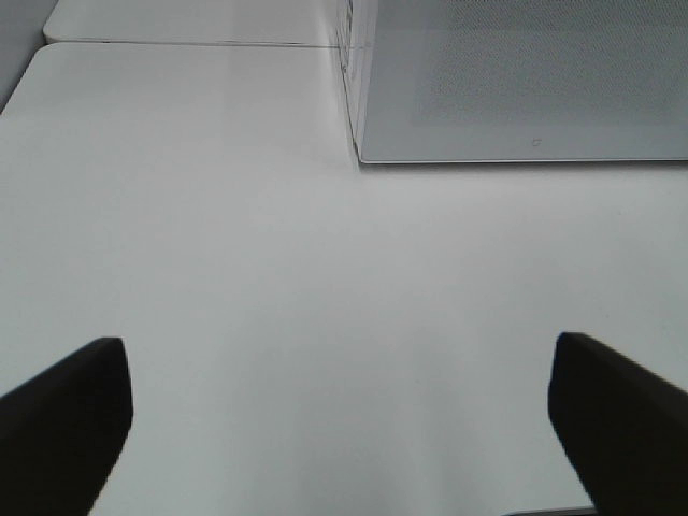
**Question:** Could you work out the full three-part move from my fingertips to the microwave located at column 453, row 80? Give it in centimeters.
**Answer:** right 10.3 / up 3.4 / forward 38.2

